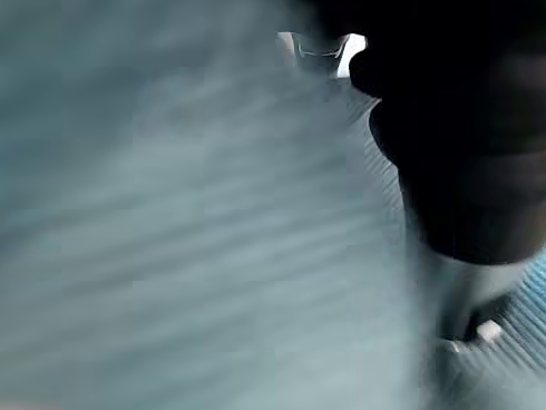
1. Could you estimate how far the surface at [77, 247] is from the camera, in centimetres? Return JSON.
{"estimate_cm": 8.6}
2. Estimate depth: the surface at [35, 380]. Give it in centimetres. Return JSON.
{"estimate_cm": 14.0}
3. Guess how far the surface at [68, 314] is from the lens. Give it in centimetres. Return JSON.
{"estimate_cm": 8.0}
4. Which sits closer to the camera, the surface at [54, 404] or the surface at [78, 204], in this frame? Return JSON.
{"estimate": "surface at [78, 204]"}
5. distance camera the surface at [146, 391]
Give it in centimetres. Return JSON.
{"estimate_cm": 7.5}
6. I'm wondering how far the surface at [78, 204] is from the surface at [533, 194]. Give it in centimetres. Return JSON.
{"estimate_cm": 11.1}
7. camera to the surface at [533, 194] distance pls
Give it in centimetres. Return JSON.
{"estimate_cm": 8.2}
